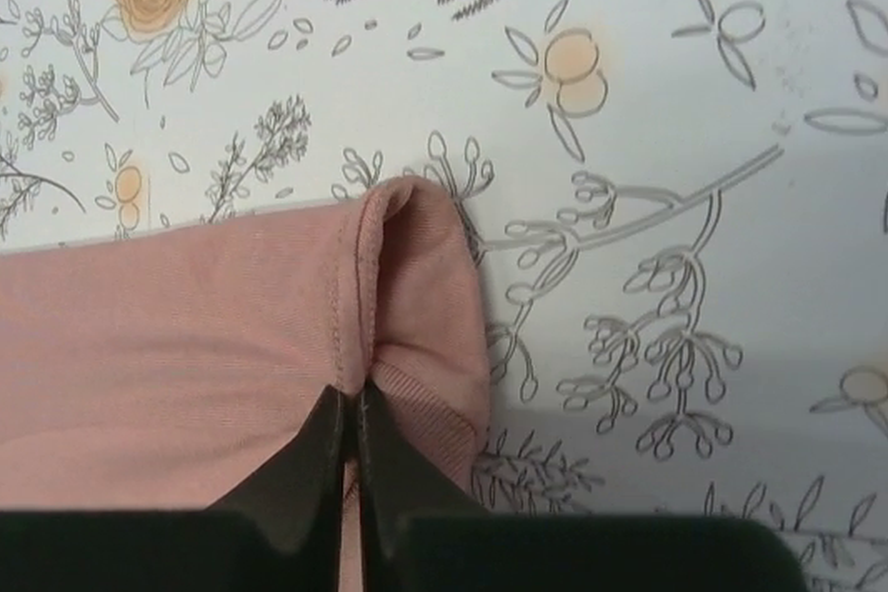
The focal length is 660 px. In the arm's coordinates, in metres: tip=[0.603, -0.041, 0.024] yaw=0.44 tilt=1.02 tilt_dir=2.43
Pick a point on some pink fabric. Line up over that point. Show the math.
Pink fabric: at (134, 372)
Going straight down, the gripper lands at: (367, 394)
Offset right in the image ≈ -0.084 m
Offset up in the image ≈ 0.002 m
Image right, in the arm's axes = (cos(yaw), sin(yaw)) = (cos(0.44), sin(0.44)) = (0.905, 0.426)
Image up, in the arm's axes = (-sin(yaw), cos(yaw)) = (-0.426, 0.905)
Move = offset right · image right + offset up · image up = -0.084 · (0.905, 0.426) + 0.002 · (-0.426, 0.905) = (-0.077, -0.034) m
New position = tip + move = (0.603, -0.041) + (-0.077, -0.034) = (0.526, -0.075) m
Distance to move = √((-0.077)² + (-0.034)²) = 0.084 m
Lined up before moving (within 0.02 m)? 0.084 ≥ 0.02, so no
